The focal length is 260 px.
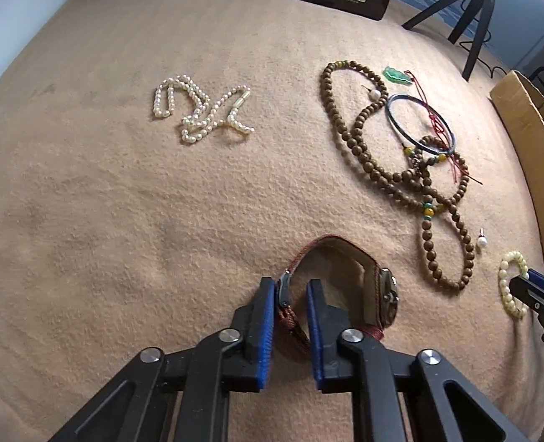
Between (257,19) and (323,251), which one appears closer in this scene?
(323,251)

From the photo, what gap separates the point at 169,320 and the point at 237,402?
2.11 inches

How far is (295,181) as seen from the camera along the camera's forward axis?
146 millimetres

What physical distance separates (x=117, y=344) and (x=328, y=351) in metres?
0.107

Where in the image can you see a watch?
(385, 296)

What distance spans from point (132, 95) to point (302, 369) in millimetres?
209

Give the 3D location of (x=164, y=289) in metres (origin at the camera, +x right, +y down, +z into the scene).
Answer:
(-0.054, 0.034, 0.118)

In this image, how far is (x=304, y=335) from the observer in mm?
112

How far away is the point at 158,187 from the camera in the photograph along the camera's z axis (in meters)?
0.134

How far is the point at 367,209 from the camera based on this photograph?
0.146 metres

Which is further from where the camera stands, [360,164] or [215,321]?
[360,164]

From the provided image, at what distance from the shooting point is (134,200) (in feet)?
0.427

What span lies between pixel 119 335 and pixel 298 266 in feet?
0.336

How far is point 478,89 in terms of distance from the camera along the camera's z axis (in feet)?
0.795

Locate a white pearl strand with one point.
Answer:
(200, 110)

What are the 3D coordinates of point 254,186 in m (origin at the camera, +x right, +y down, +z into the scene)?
(-0.010, -0.019, 0.142)

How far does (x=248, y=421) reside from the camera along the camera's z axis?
10.1 centimetres

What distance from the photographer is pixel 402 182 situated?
0.503ft

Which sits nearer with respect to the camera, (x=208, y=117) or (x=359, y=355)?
(x=359, y=355)
